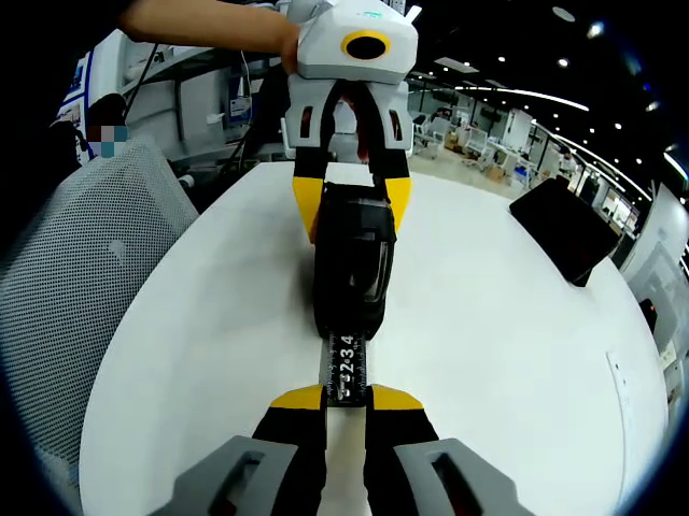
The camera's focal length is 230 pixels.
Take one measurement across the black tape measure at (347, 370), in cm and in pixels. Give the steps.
Real span ~ 2.1 cm
Edges: (328, 369), (365, 371)
Apparent span = sqrt((365 - 328)**2 + (371 - 369)**2) = 37 px
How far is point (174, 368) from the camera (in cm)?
12.0
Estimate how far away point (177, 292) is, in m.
0.169
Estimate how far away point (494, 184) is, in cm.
300.7
